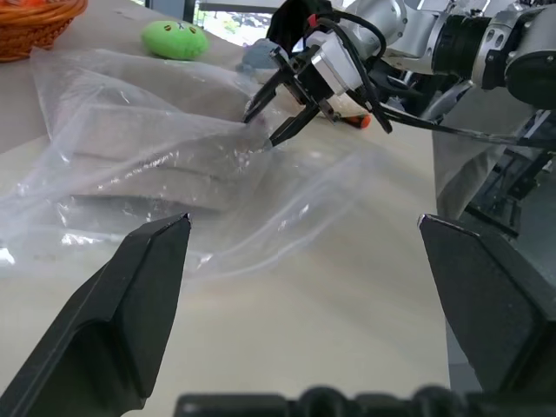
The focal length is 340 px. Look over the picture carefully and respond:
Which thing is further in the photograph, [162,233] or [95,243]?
[95,243]

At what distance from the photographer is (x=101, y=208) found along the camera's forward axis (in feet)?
0.763

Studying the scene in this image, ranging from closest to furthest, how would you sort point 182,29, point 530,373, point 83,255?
point 530,373 < point 83,255 < point 182,29

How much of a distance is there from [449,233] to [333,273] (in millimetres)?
181

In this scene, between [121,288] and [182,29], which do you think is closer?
[121,288]

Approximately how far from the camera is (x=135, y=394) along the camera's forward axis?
0.230ft

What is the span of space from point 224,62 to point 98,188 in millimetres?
438

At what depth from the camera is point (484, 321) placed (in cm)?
7.3

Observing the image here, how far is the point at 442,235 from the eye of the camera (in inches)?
3.64

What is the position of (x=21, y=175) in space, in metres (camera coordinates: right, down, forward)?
(-0.182, -0.025, 0.240)

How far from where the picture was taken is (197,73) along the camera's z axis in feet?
1.332

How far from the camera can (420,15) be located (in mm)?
327

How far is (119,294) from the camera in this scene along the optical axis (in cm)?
6.2

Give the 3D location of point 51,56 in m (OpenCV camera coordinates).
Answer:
(-0.245, -0.168, 0.367)

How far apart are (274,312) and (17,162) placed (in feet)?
0.718

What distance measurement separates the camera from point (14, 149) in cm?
26.1

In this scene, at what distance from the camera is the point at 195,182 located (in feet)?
0.886

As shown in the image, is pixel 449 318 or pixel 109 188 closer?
pixel 449 318

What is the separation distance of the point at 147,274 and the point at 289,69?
0.910 feet

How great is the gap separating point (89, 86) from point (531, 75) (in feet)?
1.216

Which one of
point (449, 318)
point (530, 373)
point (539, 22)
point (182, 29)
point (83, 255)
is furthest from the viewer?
point (182, 29)

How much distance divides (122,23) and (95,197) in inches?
21.05

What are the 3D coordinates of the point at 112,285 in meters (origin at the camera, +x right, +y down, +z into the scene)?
(-0.031, 0.014, 0.064)
